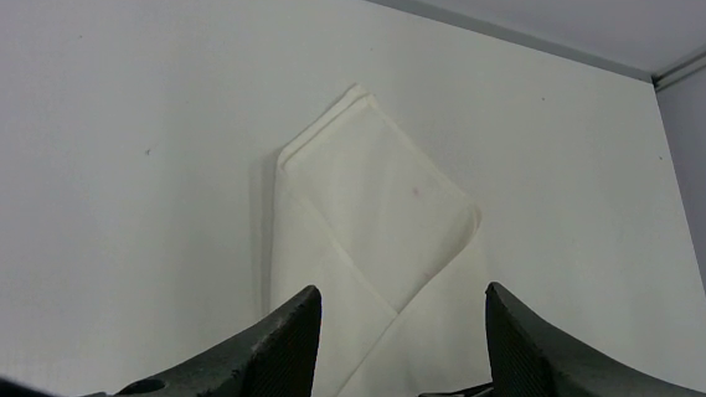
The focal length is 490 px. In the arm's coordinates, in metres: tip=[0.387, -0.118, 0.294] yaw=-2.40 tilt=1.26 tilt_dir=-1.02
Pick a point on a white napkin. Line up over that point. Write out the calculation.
White napkin: at (374, 226)
Where the gripper would land: (223, 358)
Error right in the picture ≈ 0.127 m
Error up in the picture ≈ 0.129 m
Picture right, in the arm's axes = (cos(yaw), sin(yaw)) = (cos(-2.40), sin(-2.40)) = (-0.737, -0.675)
Picture up, in the arm's axes = (-sin(yaw), cos(yaw)) = (0.675, -0.737)
Move = error right · picture right + error up · picture up = 0.127 · (-0.737, -0.675) + 0.129 · (0.675, -0.737) = (-0.007, -0.181) m
New position = tip + move = (0.387, -0.118) + (-0.007, -0.181) = (0.380, -0.299) m
Length of the move = √((-0.007)² + (-0.181)²) = 0.181 m
Lined up before moving (within 0.02 m)? 0.181 ≥ 0.02, so no
